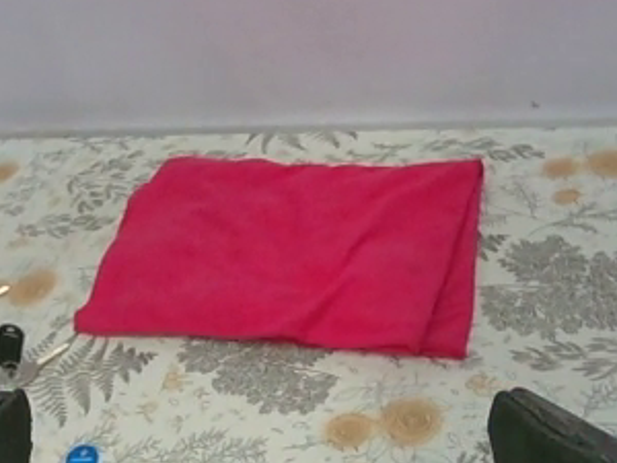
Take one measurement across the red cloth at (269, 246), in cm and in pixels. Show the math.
Physical span ≈ 30.5 cm
Edge pixels: (117, 236), (476, 260)
Apparent span = √((476 − 117)² + (260 − 236)²) = 360 px
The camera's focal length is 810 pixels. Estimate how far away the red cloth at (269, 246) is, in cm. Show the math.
Depth = focal length × physical span / apparent span = 810 × 30.5 / 360 = 68.6 cm
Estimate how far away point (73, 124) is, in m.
0.923
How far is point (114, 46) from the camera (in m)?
0.829
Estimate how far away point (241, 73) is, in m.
0.807
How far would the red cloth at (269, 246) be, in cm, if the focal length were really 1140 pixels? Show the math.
Depth = focal length × physical span / apparent span = 1140 × 30.5 / 360 = 96.6 cm
